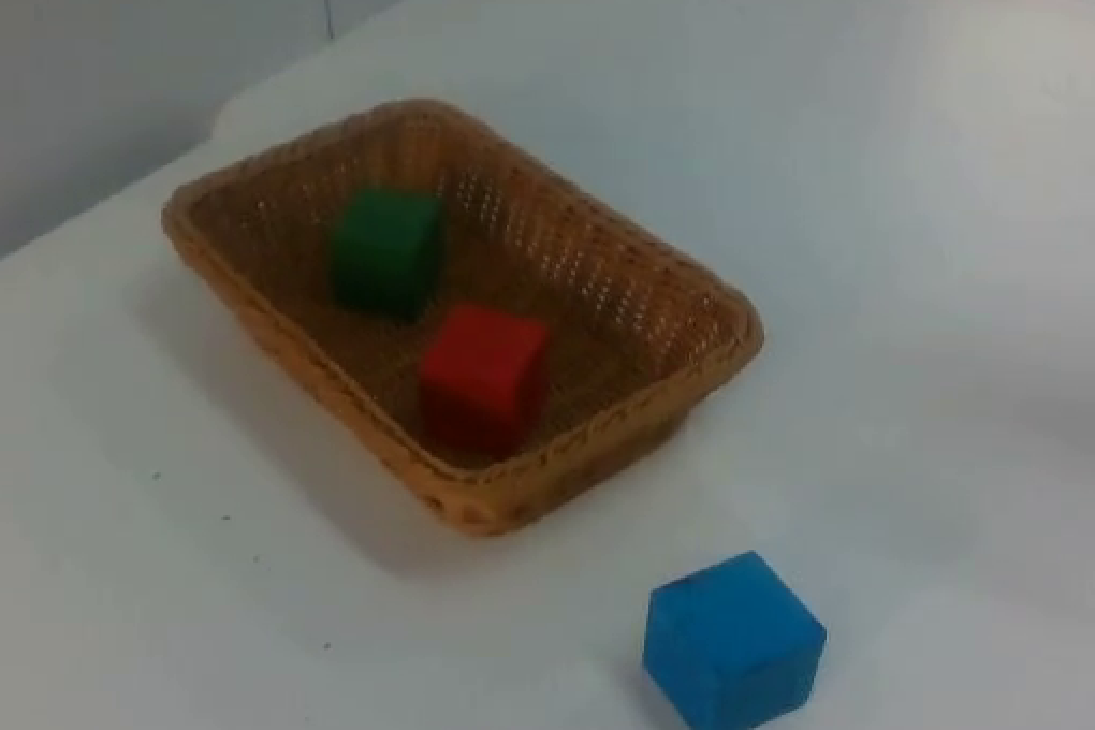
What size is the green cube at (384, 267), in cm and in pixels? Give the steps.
True size ~ 6.6 cm
Edges: (377, 312), (397, 191)
Size in the image = sqrt((397 - 377)**2 + (312 - 191)**2) = 123 px
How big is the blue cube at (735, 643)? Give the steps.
True size ~ 6.9 cm
Edges: (656, 680), (808, 611)
Size in the image = sqrt((808 - 656)**2 + (680 - 611)**2) = 167 px
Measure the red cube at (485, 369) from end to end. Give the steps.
True size ~ 6.8 cm
Edges: (466, 449), (499, 313)
Size in the image = sqrt((499 - 466)**2 + (449 - 313)**2) = 140 px
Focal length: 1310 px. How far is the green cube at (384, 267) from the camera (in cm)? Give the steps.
Distance = focal length * true size / size in the image = 1310 * 6.6 / 123 = 70.3 cm
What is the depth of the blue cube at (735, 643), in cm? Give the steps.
Distance = focal length * true size / size in the image = 1310 * 6.9 / 167 = 54.1 cm
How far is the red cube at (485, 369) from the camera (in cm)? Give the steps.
Distance = focal length * true size / size in the image = 1310 * 6.8 / 140 = 63.6 cm
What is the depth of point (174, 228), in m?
0.700
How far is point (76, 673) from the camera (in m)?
0.579
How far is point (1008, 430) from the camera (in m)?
0.657
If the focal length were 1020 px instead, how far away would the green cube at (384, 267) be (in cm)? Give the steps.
Distance = focal length * true size / size in the image = 1020 * 6.6 / 123 = 54.7 cm
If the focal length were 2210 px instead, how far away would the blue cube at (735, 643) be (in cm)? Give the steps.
Distance = focal length * true size / size in the image = 2210 * 6.9 / 167 = 91.3 cm
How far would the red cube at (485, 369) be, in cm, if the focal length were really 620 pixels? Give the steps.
Distance = focal length * true size / size in the image = 620 * 6.8 / 140 = 30.1 cm
